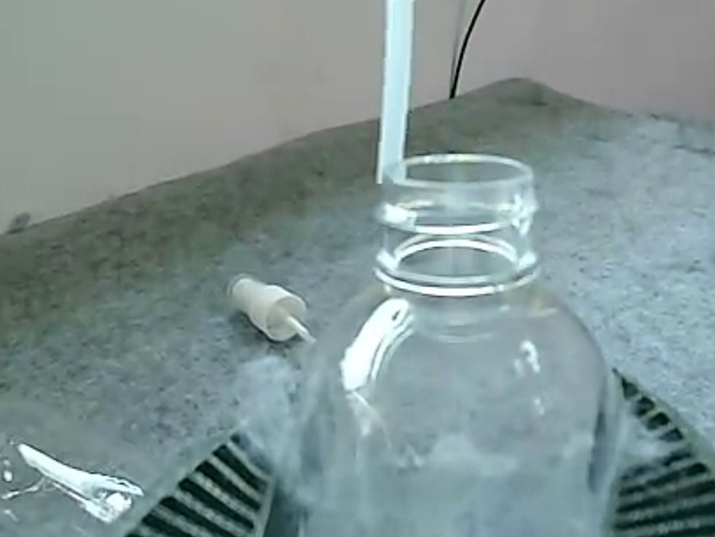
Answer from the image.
The camera is separated from the spot at pixel (642, 170) by 662 millimeters.
The spot at pixel (215, 11) sits 570 millimeters from the camera.
From the viewpoint of this photo, the spot at pixel (532, 34) is 820 millimeters away.
From the camera's viewpoint, the farther of the spot at pixel (95, 362) and the spot at pixel (291, 133) is the spot at pixel (291, 133).
A string stretched from the spot at pixel (177, 177) to the spot at pixel (95, 362) would measure 232 millimeters.
From the look of it, the spot at pixel (177, 177) is 597 millimeters from the camera.
From the lens, the spot at pixel (345, 280) is about 478 millimeters away.
